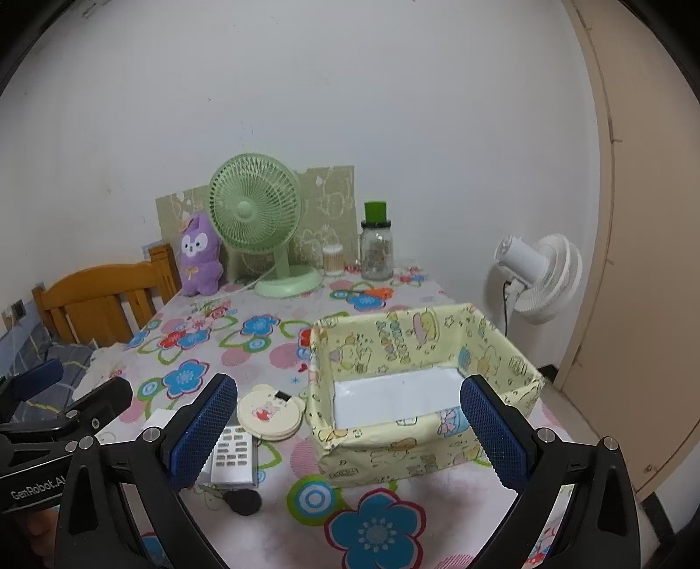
Compared with the point at x=318, y=529, is the point at x=173, y=206 closer to the camera? Yes or no? Answer: no
how far is it the point at x=173, y=206 to the empty yellow paper-wrapped box at x=420, y=455 Answer: approx. 82.6 cm
Where along the depth axis is the empty yellow paper-wrapped box at x=420, y=455, counting from the camera? Answer: approx. 17.8 cm
What is the depth value of the point at x=219, y=482? Answer: approx. 18.9 cm
